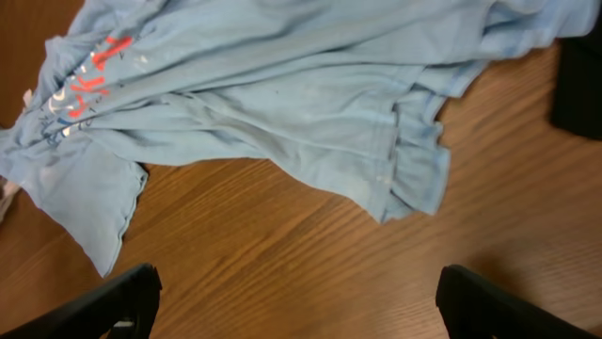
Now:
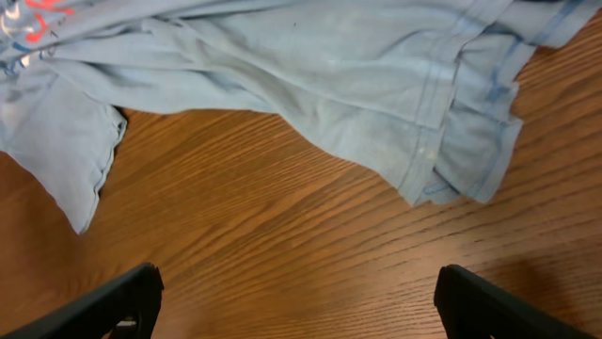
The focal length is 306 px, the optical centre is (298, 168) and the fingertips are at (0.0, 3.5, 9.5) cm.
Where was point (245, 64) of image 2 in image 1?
[242, 123]
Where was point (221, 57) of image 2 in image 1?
[223, 119]
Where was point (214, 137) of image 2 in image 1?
[220, 182]
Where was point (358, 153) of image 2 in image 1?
[333, 184]
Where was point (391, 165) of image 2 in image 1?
[359, 191]
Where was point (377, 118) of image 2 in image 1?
[343, 156]
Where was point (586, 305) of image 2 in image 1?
[540, 290]
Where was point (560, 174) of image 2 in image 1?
[485, 188]
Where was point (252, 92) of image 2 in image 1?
[248, 143]
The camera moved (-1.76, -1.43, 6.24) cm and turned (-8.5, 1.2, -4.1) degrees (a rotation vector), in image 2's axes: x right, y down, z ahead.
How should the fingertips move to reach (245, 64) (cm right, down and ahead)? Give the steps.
Match in image 1: (242, 123)
Lens distortion: small
Without the rotation = (242, 123) rotated by (8.5, -1.2, 4.1) degrees = (238, 71)
Parallax in x = 238 − 245 = -7 px, too small to triangulate
Estimated depth ≈ 25.1 cm
Right of the camera = (x − centre x) × depth ÷ focal length = (245 − 298) × 25.1 ÷ 306 = -4.3 cm
Down from the camera = (y − centre y) × depth ÷ focal length = (64 − 168) × 25.1 ÷ 306 = -8.5 cm
From the fingertips = (right, down, depth) − fingertips = (-4.3, -8.5, 25.1) − (0.0, 3.5, 9.5) = (-4.3, -12.0, 15.6) cm
Between the fingers? no
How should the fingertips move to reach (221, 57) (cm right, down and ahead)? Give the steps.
Match in image 1: (223, 119)
Lens distortion: small
Without the rotation = (223, 119) rotated by (8.5, -1.2, 4.1) degrees = (219, 65)
Parallax in y = 65 − 57 = 8 px, too small to triangulate
Estimated depth ≈ 26.3 cm
Right of the camera = (x − centre x) × depth ÷ focal length = (221 − 298) × 26.3 ÷ 306 = -6.6 cm
Down from the camera = (y − centre y) × depth ÷ focal length = (57 − 168) × 26.3 ÷ 306 = -9.5 cm
From the fingertips = (right, down, depth) − fingertips = (-6.6, -9.5, 26.3) − (0.0, 3.5, 9.5) = (-6.6, -13.0, 16.8) cm
Between the fingers? no
